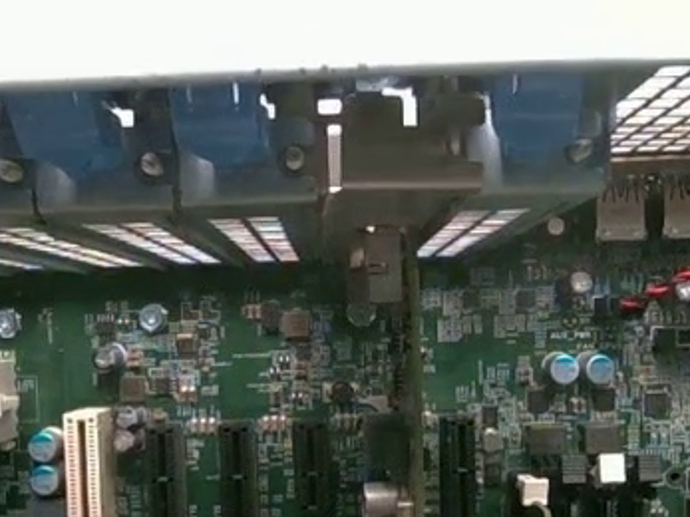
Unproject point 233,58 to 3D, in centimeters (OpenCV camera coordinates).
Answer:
(-1.0, -1.8, 7.4)

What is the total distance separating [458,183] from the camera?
0.12 m

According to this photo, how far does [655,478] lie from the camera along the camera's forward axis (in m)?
0.20

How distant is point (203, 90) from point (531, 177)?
1.90 inches

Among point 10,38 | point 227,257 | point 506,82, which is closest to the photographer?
point 10,38

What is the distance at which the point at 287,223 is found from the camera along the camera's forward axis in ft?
0.45

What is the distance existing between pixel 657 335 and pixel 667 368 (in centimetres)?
1.0

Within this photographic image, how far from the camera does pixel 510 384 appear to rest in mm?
220

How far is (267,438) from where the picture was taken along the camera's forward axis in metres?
0.22

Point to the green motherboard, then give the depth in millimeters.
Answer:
(243, 468), 213 millimeters

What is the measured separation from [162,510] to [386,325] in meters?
0.08

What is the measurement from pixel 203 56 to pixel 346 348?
0.15m

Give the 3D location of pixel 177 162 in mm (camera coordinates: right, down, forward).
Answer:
(-24, -13, 113)

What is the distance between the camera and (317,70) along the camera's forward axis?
0.07 m

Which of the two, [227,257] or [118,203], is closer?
[118,203]

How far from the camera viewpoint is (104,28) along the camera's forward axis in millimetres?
73

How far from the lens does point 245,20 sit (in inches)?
2.89

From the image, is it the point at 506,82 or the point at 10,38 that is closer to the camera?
the point at 10,38

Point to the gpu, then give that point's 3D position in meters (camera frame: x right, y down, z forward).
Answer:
[390,446], at (0.013, 0.052, 0.211)
